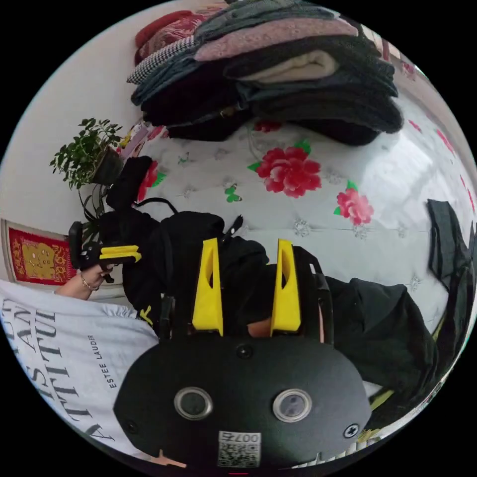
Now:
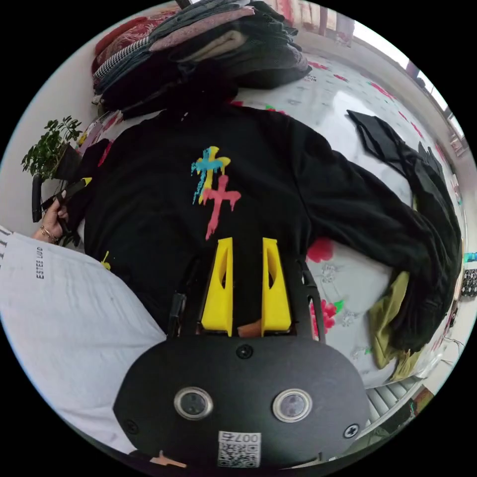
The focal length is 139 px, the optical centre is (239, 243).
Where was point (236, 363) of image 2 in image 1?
on the gripper
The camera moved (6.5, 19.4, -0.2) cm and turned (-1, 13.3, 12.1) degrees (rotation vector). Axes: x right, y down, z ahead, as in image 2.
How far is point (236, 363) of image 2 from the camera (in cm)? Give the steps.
In image 1: it moves with the camera, so can't triangulate
Estimated depth ≈ 3.9 cm
